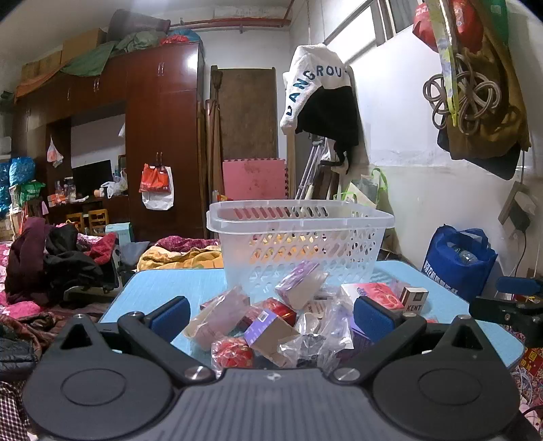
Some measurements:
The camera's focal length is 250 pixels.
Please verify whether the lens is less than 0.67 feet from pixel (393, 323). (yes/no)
yes
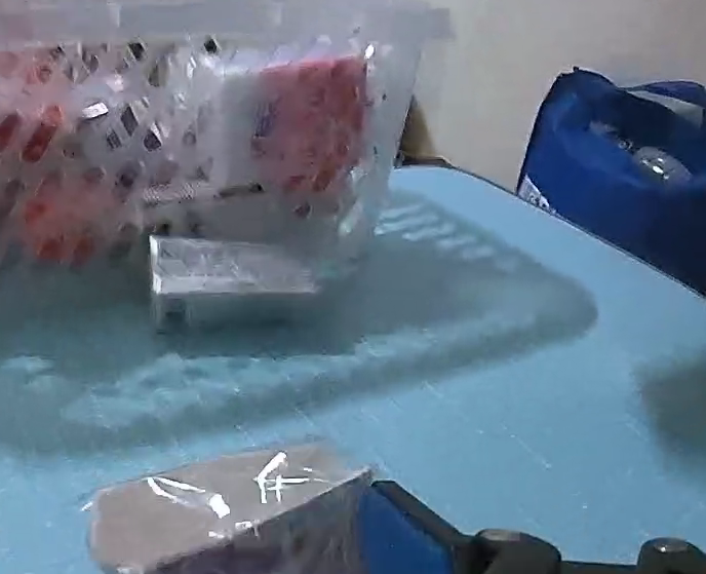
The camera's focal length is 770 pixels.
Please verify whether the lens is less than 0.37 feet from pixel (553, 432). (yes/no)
no
